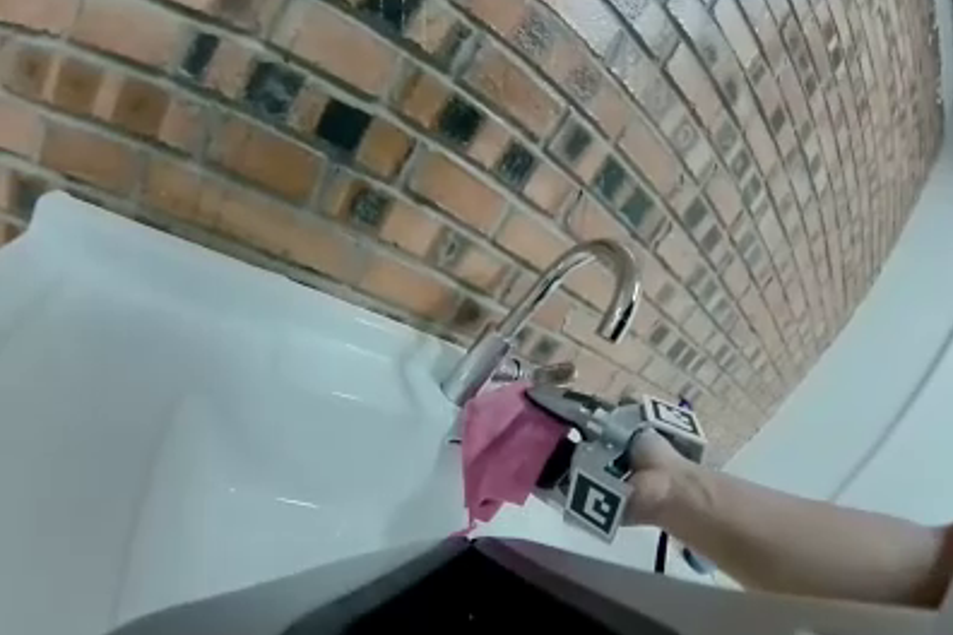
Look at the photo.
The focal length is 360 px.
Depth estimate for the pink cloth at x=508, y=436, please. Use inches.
The camera is 15.0 inches from the pink cloth at x=508, y=436.
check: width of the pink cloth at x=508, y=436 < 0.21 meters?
Yes
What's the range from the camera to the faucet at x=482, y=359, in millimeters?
Somewhere near 432 millimeters.
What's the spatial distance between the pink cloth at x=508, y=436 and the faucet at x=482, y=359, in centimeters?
I get 10.0 centimeters.
